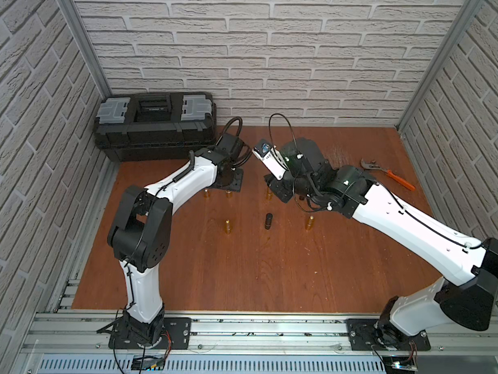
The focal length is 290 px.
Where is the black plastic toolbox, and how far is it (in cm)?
(158, 125), 98.3 cm
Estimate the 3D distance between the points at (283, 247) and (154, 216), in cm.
52.1
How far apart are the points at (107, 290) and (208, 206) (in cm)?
37.5
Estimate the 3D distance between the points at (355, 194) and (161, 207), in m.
0.328
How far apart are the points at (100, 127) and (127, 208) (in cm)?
57.8
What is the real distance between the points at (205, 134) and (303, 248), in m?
0.490
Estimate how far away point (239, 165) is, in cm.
82.3
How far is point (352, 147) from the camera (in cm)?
116.4
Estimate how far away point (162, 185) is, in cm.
55.6
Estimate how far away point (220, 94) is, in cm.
115.7
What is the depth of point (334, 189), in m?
0.499
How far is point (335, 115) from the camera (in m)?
1.232
